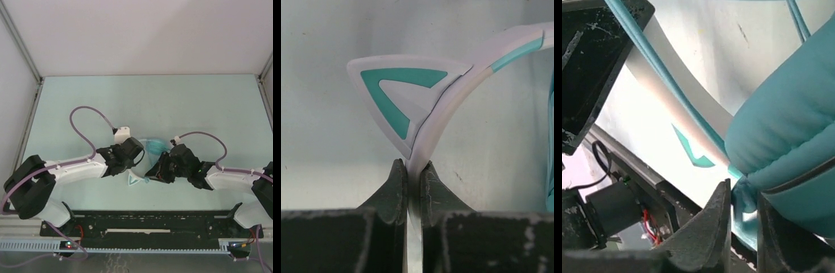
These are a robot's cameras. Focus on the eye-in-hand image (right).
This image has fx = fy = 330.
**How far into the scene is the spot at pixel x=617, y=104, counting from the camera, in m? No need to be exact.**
Roughly 0.43 meters.

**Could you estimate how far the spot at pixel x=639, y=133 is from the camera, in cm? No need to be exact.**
Somewhere near 40 centimeters.

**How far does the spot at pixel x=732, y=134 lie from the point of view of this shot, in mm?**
I'd say 104 millimeters.

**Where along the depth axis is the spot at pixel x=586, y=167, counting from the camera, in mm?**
Estimated at 749 millimeters.

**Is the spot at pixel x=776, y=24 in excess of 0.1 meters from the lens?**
yes

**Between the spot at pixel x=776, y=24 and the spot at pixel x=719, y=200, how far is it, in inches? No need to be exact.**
Roughly 4 inches.

